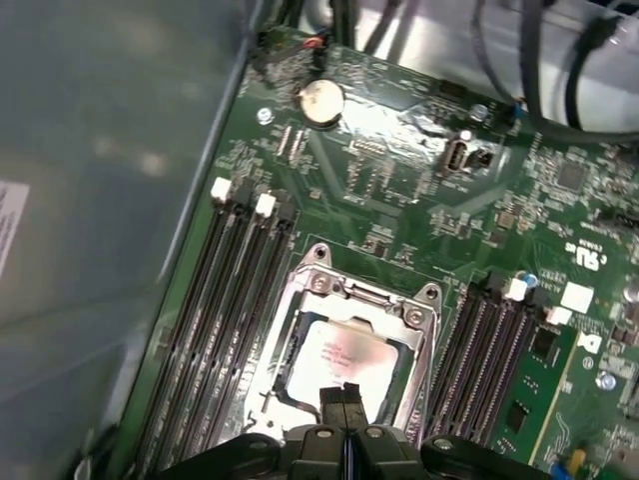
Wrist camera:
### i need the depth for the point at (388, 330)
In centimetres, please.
It's 18.1 cm away.

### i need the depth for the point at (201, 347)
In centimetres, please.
It's 18.7 cm away.

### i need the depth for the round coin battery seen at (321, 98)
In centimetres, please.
It's 18.1 cm away.

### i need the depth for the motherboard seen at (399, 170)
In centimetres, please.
It's 18.7 cm away.

